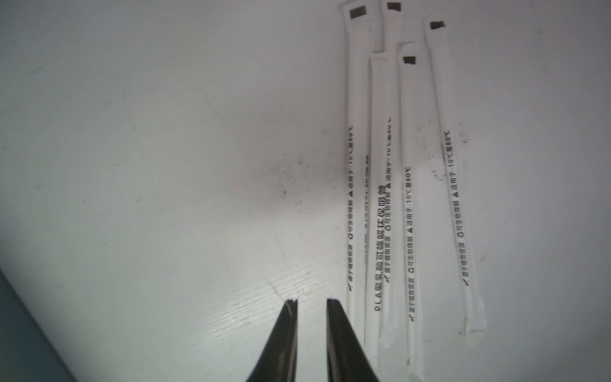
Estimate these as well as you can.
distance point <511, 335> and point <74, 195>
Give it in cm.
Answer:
34.3
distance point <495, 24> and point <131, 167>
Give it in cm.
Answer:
25.8
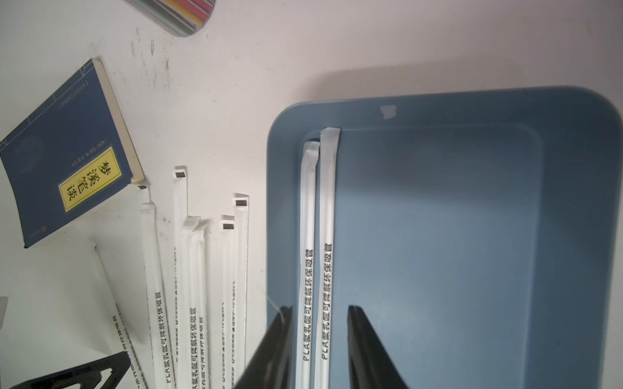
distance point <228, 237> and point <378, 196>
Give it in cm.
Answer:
13.5
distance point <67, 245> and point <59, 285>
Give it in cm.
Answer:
4.7
